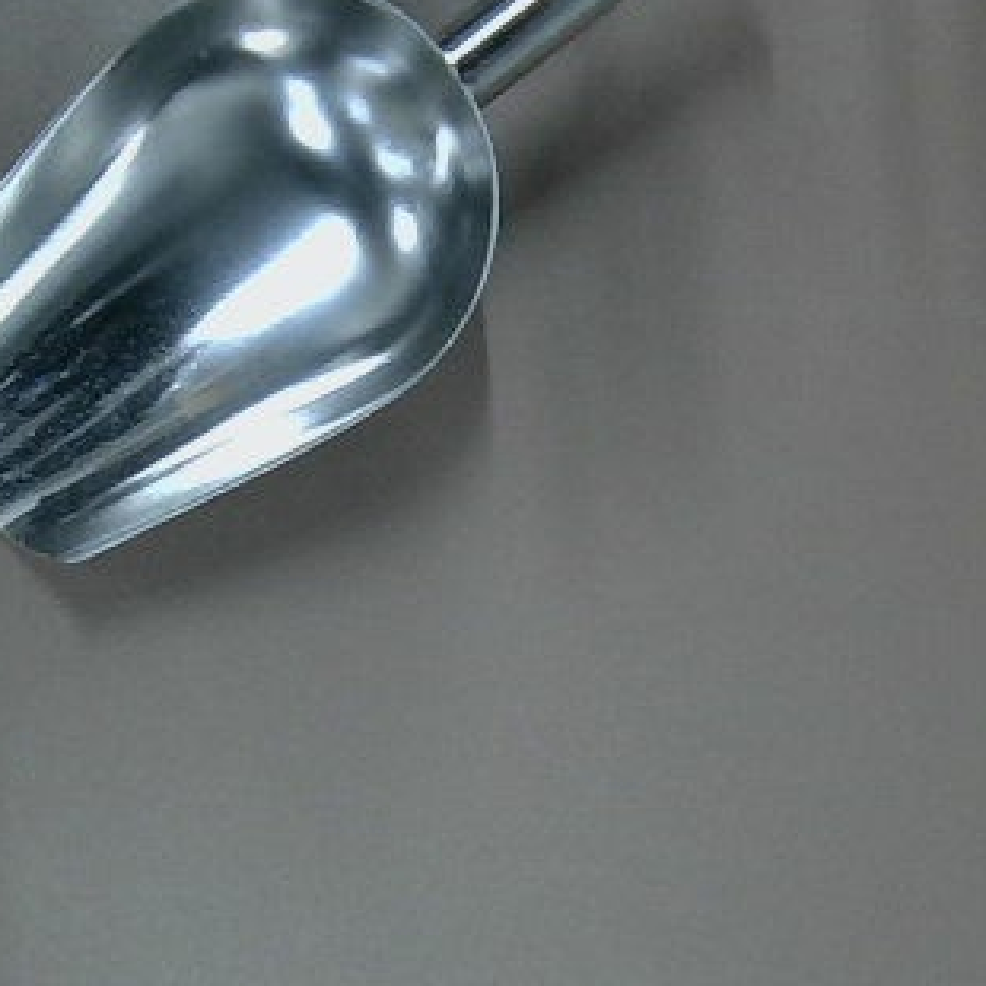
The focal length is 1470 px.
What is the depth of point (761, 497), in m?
0.370
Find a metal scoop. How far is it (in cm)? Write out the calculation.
Location: (198, 262)
Edges: (183, 4), (483, 284)
Size in the image = √((483 − 183)² + (284 − 4)²) = 410 px
True size ≈ 9.1 cm
Depth = focal length × true size ÷ size in the image = 1470 × 9.1 ÷ 410 = 32.6 cm
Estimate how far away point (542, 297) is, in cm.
36.5
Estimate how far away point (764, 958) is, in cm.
37.2
